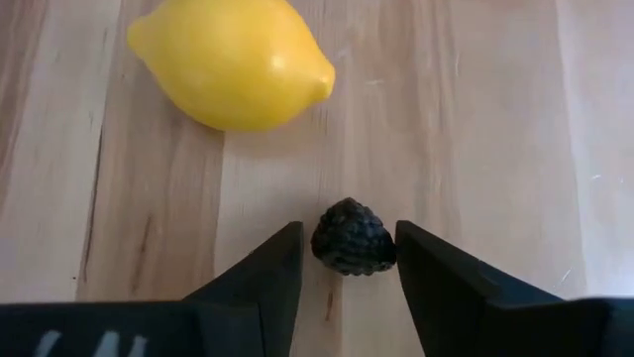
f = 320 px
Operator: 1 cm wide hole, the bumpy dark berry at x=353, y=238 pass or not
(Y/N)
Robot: N
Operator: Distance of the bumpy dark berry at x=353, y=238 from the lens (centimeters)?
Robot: Depth: 9.7 cm.
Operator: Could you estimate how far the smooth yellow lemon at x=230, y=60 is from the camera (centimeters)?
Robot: It's roughly 8.5 cm from the lens.
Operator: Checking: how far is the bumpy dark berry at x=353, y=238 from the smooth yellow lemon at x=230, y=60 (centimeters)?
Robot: Around 6.1 cm, point to point.
